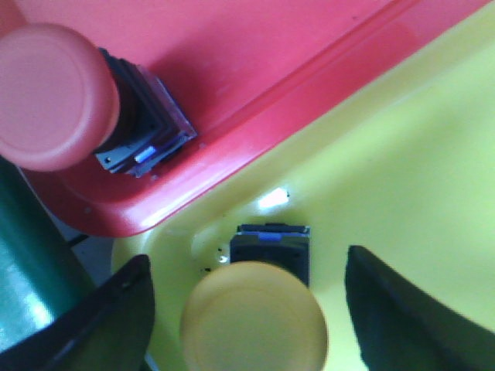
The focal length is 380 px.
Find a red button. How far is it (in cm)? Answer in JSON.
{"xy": [54, 96], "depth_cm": 9.8}
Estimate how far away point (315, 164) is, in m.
0.167
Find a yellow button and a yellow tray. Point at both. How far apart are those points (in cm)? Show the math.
Yellow button: at (254, 318), depth: about 9.5 cm
Yellow tray: at (402, 171), depth: about 16.2 cm
Difference across the image: about 7.4 cm
Depth difference = 16.2 - 9.5 = 6.7 cm
Distance = sqrt(difference across the image^2 + depth difference^2) = sqrt(7.4^2 + 6.7^2) = 10.0 cm
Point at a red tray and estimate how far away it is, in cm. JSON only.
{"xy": [255, 69], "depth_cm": 16.8}
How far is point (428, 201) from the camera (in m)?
0.161
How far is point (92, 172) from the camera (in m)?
0.156
